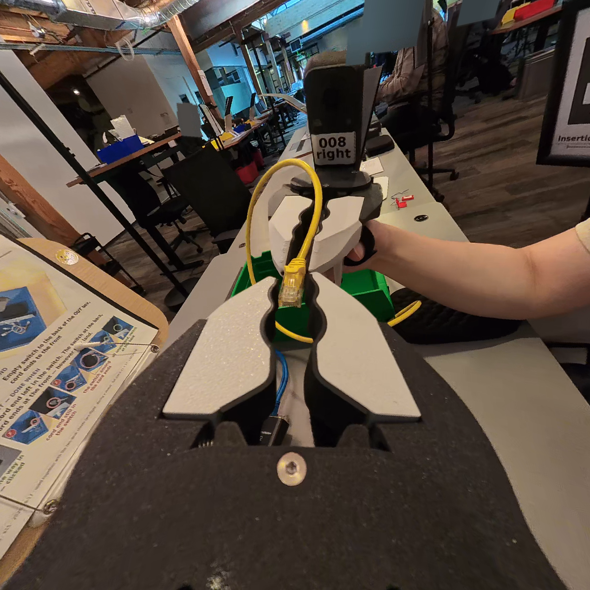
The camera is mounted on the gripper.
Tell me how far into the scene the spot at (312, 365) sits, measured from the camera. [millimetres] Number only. 76
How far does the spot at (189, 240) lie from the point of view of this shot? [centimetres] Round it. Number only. 302
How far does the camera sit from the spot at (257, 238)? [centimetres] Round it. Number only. 99
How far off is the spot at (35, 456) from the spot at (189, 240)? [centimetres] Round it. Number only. 305
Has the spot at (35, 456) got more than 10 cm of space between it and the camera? Yes.
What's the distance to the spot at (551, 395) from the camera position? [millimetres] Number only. 295
